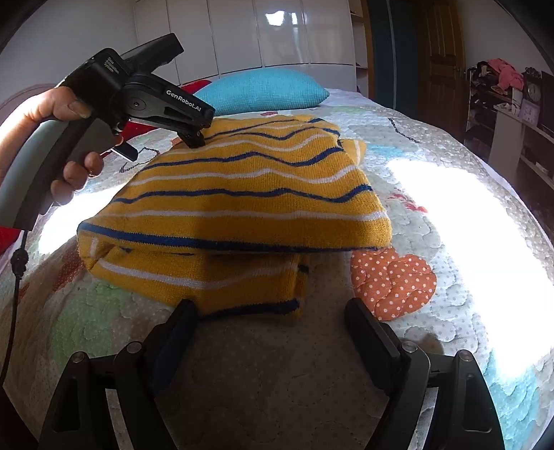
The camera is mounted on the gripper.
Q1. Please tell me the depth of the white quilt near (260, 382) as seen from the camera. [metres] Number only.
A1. 0.078

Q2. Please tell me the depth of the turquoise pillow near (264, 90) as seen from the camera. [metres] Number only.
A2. 0.504

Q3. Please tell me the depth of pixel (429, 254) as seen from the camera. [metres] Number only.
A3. 0.119

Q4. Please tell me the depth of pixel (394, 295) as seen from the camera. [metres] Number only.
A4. 0.102

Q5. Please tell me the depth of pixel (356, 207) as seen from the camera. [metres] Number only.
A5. 0.118

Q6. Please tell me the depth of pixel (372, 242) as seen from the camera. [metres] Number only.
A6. 0.110

